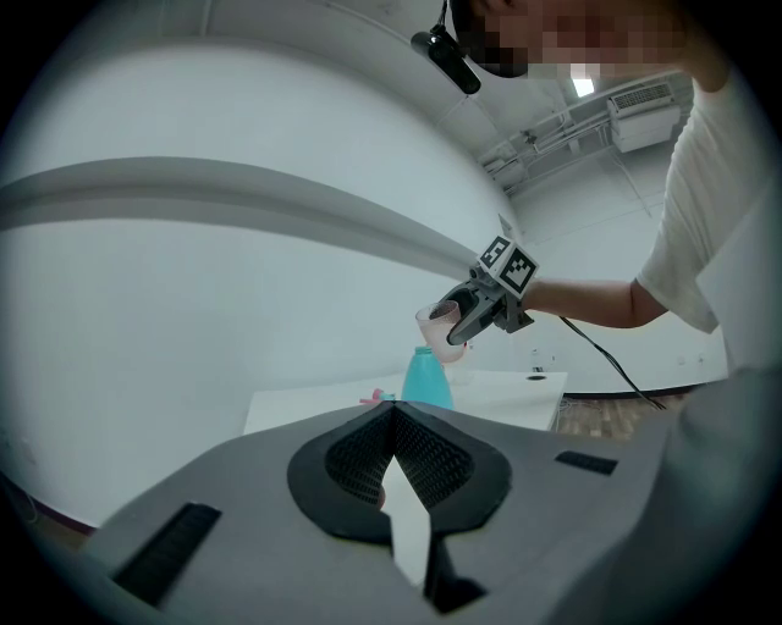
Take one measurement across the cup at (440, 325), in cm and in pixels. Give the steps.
Actual size ≈ 11.2 cm
Endpoints: (435, 304), (449, 362)
Size in the image = √((449 − 435)² + (362 − 304)²) = 60 px
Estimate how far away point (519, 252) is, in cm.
23.2
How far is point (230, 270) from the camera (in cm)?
49.9
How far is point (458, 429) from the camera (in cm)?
7.8
